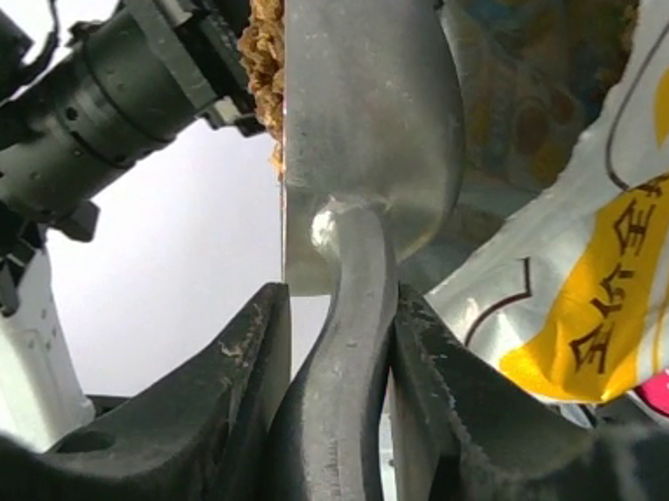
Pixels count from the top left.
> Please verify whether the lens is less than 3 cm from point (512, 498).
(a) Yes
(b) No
b
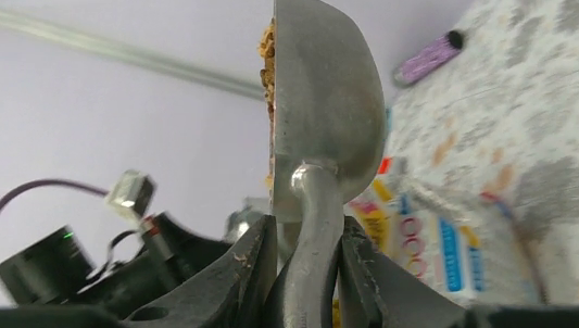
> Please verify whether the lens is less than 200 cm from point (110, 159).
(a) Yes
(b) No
a
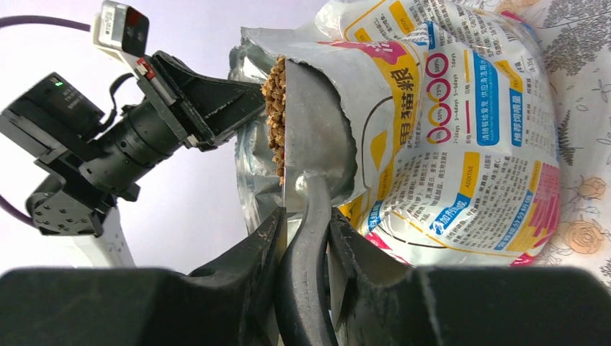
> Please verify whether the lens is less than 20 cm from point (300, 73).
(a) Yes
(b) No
a
